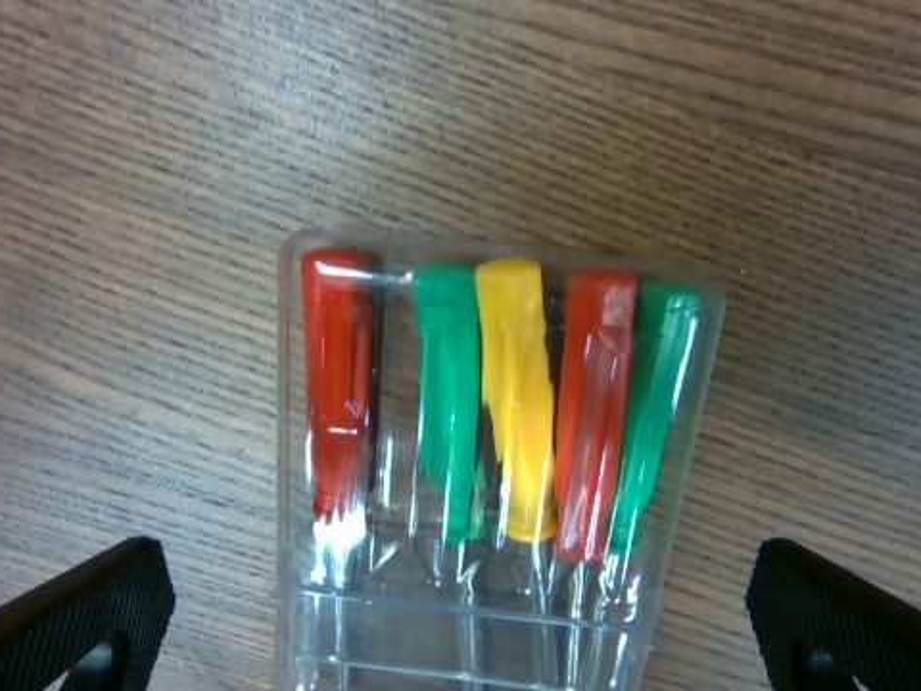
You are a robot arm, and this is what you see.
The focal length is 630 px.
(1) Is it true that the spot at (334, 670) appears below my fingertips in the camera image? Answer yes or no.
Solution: Yes
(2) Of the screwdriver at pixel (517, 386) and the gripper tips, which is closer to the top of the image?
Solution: The screwdriver at pixel (517, 386)
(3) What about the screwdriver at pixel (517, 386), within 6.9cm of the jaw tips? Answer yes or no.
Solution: Yes
